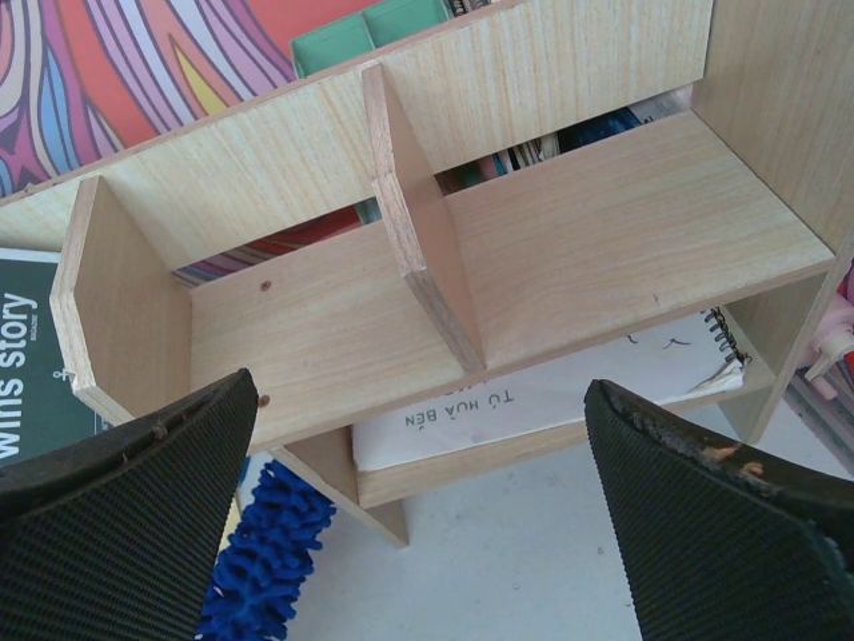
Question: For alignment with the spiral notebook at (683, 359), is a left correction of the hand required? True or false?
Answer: false

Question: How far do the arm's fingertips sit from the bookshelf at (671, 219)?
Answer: 0.23 m

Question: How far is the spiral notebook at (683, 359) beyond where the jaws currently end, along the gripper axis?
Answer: 0.14 m

